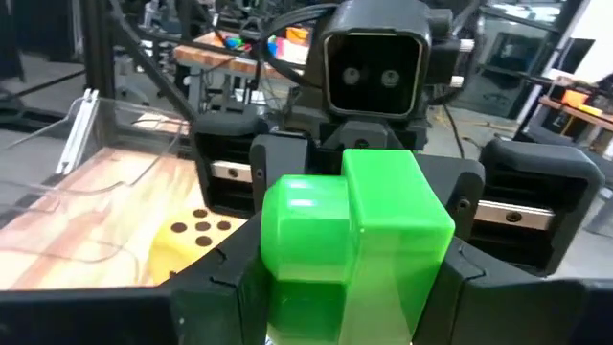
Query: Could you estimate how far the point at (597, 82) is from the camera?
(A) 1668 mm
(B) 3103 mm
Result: B
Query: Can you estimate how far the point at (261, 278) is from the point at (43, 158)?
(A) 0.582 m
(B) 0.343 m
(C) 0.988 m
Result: A
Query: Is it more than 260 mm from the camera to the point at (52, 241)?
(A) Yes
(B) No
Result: A
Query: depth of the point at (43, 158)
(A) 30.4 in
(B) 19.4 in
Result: B
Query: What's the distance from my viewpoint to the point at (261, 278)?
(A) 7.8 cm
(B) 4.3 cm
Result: A
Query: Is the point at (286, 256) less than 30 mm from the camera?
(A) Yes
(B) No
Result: B
